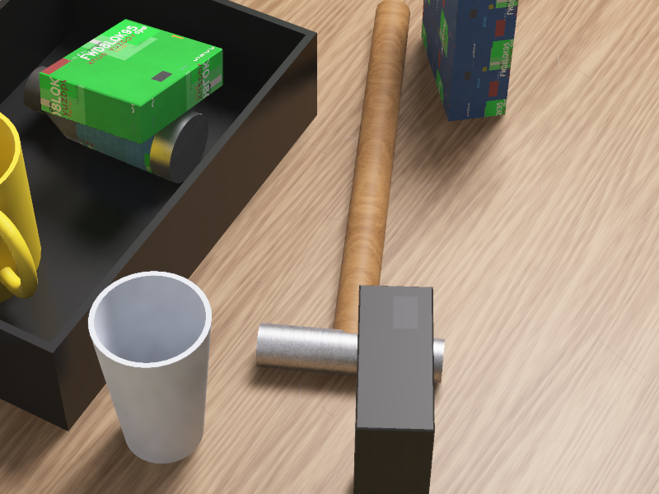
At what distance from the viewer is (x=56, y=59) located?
1.16 m

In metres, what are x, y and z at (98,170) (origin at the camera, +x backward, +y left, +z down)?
(-1.084, 0.153, -0.051)

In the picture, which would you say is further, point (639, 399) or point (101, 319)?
point (639, 399)

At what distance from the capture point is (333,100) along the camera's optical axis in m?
1.13

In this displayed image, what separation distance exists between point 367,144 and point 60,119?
20.2 cm

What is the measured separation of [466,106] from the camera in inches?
43.75

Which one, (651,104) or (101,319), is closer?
(101,319)

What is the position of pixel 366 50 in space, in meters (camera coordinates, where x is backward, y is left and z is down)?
(-1.167, -0.026, -0.140)

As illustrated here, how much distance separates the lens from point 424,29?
116.1 cm

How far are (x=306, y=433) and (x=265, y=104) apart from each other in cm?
21.8

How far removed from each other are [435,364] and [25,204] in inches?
10.41

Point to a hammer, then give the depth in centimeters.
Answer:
(361, 216), 102.8 centimeters

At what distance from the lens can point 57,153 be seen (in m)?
1.09

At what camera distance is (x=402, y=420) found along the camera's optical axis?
0.75 meters

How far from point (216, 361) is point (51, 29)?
1.000 feet

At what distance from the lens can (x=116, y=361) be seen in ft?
2.80

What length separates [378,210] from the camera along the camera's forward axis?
40.71 inches

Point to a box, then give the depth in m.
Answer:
[394, 390], 0.764 m

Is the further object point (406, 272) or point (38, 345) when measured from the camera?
point (406, 272)
